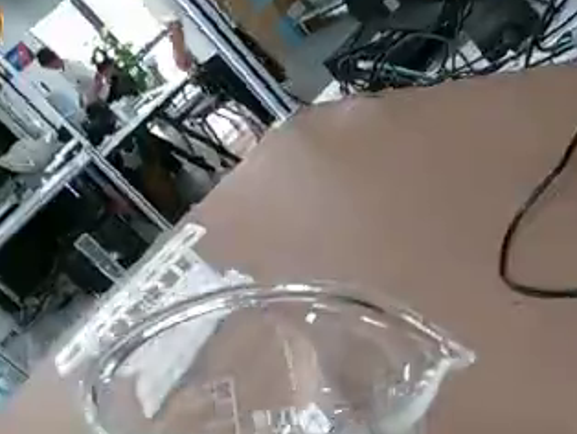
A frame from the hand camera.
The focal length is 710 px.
[request] Depth of pixel x=261, y=74 from the viewer? No need to be exact.
[reply] 1380mm
[request] What distance separates pixel x=248, y=320 from the camera? No need to be exact.
[reply] 152mm
[request] quick q: pixel x=258, y=251 under 600mm from the cam?
[reply] No
[request] Say how far pixel x=414, y=271 is from pixel x=261, y=74. No need to be exact.
[reply] 841mm
[request] i need the depth for pixel x=370, y=396
No need to be exact.
[reply] 145mm
[request] how far away is pixel x=414, y=271 from the camera in this shot
No need to be exact.
[reply] 618mm
